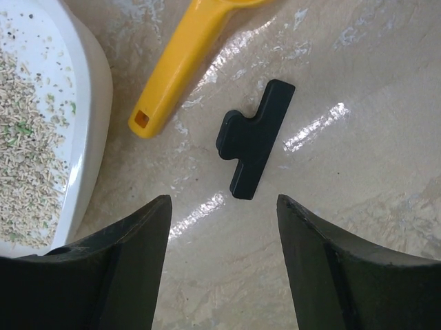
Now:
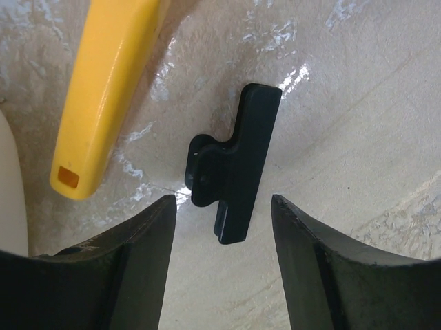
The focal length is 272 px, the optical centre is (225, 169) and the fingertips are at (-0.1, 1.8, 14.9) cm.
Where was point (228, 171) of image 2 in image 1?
[248, 138]
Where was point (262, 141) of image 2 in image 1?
[276, 122]
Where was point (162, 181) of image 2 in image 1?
[200, 140]
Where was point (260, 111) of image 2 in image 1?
[277, 98]
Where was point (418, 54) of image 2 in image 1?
[399, 77]
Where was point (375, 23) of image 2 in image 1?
[368, 50]
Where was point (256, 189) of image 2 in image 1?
[266, 159]
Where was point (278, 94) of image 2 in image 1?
[292, 90]
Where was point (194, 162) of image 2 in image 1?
[225, 129]
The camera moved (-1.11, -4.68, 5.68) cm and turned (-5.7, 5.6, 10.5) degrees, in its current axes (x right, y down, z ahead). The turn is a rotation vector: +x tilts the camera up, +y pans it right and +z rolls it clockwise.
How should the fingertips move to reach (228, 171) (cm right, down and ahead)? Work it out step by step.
In image 1: (248, 138)
Lens distortion: small
With the camera's turn undone = (248, 138) rotated by (5.7, -5.6, -10.5) degrees = (213, 109)
Shift in y = 109 - 171 = -62 px
Pixels from centre = 109 - 169 = -60 px
Depth = (focal length * move down - pixels from centre * move ahead) / shift = (272 * (-4.68) - (-60) * 5.68) / (-62) = (-1272.96 - (-340.8)) / (-62) = -932.16 / (-62) = 15.0 cm
Right of the camera = (x - centre x) * depth / focal length = (228 - 225) * 15.0 / 272 = 0.2 cm
Down from the camera = (y - centre y) * depth / focal length = (171 - 169) * 15.0 / 272 = 0.1 cm
From the fingertips = (right, down, depth) - fingertips = (0.2, 0.1, 15.0) - (-0.1, 1.8, 14.9) = (0.3, -1.7, 0.1) cm
Would closing now pinch that exact spot? maybe
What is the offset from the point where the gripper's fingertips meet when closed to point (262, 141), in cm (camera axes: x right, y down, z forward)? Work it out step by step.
In image 1: (276, 122)
Lens distortion: small
With the camera's turn undone = (276, 122) rotated by (5.7, -5.6, -10.5) degrees = (238, 88)
Shift in y = 88 - 141 = -53 px
Pixels from centre = 88 - 169 = -81 px
Depth = (focal length * move down - pixels from centre * move ahead) / shift = (272 * (-4.68) - (-81) * 5.68) / (-53) = (-1272.96 - (-460.08)) / (-53) = -812.88 / (-53) = 15.3 cm
Right of the camera = (x - centre x) * depth / focal length = (262 - 225) * 15.3 / 272 = 2.1 cm
Down from the camera = (y - centre y) * depth / focal length = (141 - 169) * 15.3 / 272 = -1.6 cm
From the fingertips = (right, down, depth) - fingertips = (2.1, -1.6, 15.3) - (-0.1, 1.8, 14.9) = (2.2, -3.4, 0.4) cm
Would closing now pinch that exact spot? no
